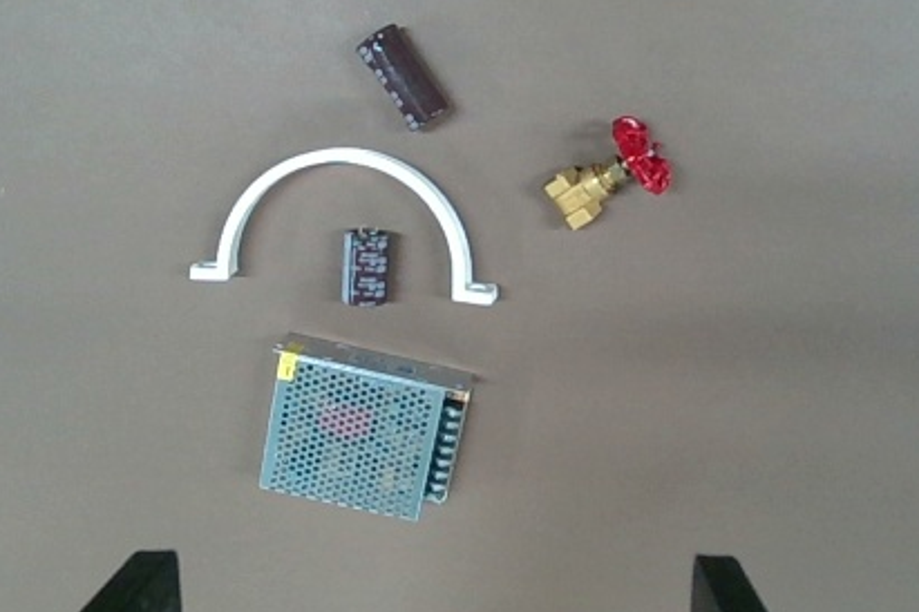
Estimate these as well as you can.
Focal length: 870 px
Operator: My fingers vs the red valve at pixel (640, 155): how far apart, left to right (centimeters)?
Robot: right by 9.8
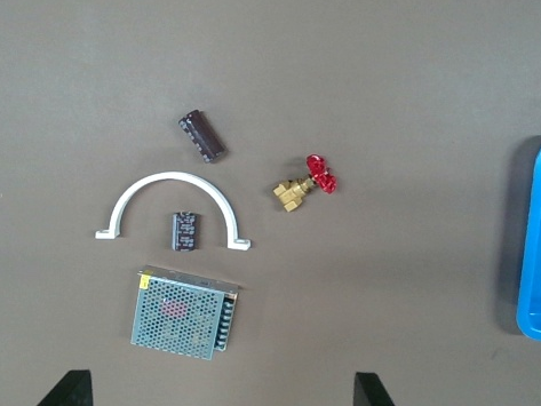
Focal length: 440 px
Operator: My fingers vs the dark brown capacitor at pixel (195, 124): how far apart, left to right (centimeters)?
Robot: left by 5.8
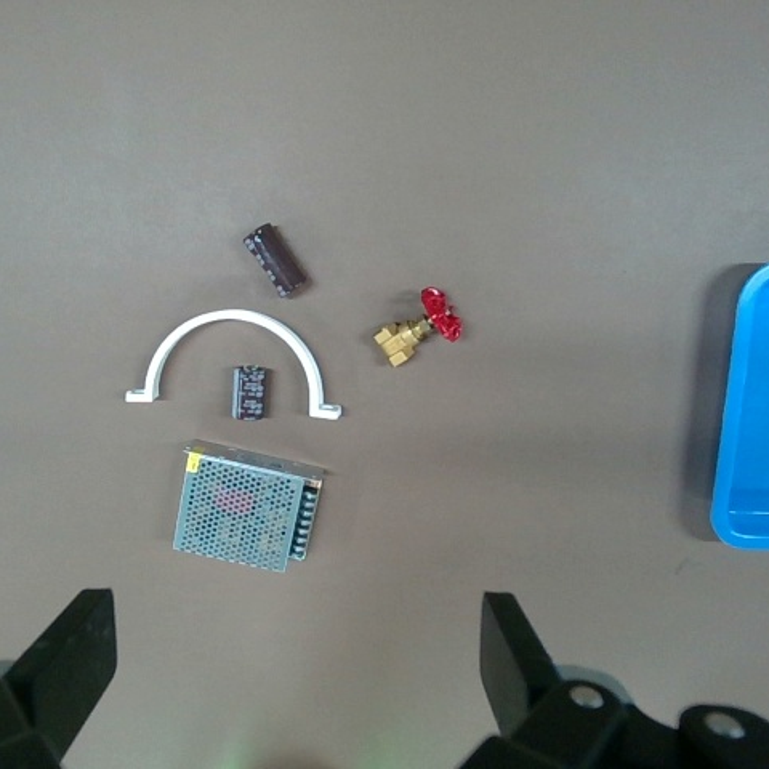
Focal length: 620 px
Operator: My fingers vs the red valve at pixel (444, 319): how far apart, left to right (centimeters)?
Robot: right by 10.1
